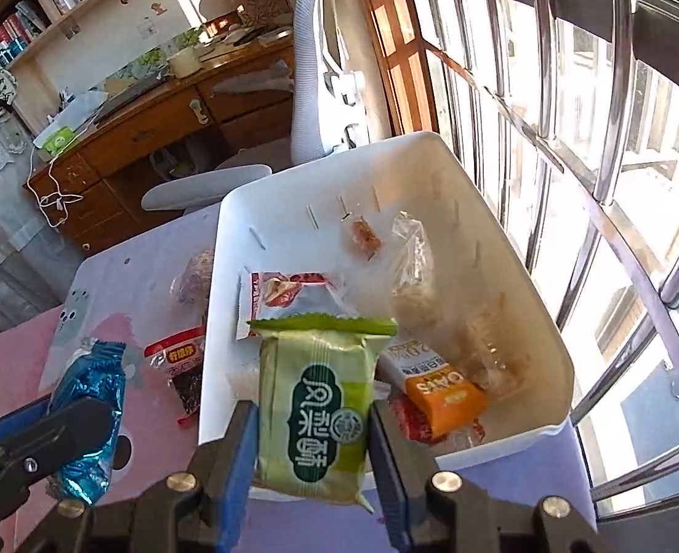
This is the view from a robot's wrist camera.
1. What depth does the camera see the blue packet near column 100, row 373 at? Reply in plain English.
That's 11.6 cm.
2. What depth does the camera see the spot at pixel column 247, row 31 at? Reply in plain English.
That's 112.6 cm.
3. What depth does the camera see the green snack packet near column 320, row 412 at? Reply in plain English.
That's 11.1 cm.
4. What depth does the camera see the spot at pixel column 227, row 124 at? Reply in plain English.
That's 108.0 cm.
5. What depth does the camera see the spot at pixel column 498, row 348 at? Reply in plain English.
That's 26.1 cm.
